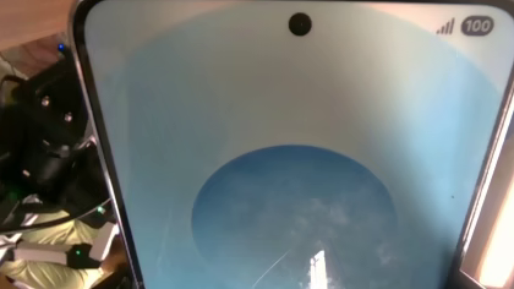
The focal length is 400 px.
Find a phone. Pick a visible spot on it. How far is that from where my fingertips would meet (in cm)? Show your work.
Where the fingertips would meet: pixel (288, 286), depth: about 9.5 cm
Phone: pixel (300, 105), depth: about 6.7 cm
Ahead = object depth - fingertip depth = 6.7 - 9.5 = -2.8 cm
Right of the fingertips: about 0.2 cm
Down from the fingertips: about -4.0 cm
Total distance = sqrt(ahead^2 + right^2 + down^2) = sqrt((-2.8)^2 + 0.2^2 + (-4.0)^2) = 4.9 cm
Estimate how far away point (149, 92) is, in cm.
6.7
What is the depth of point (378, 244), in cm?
7.9
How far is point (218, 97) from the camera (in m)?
0.066
